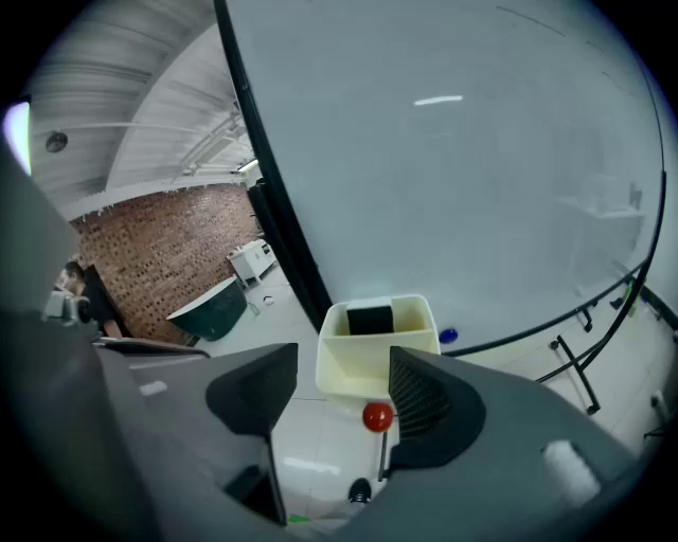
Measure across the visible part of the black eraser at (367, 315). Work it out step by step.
True span ≈ 5.4 cm
Edge pixels: (348, 317), (392, 314)
Apparent span = sqrt((392 - 348)^2 + (317 - 314)^2) = 44 px
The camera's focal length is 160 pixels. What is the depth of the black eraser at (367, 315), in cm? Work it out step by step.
Depth = focal length * true span / apparent span = 160 * 5.4 / 44 = 19.6 cm
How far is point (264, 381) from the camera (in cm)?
6.0
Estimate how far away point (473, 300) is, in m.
0.169
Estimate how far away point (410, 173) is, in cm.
12.4
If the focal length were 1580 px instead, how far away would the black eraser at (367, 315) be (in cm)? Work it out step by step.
Depth = focal length * true span / apparent span = 1580 * 5.4 / 44 = 193.9 cm
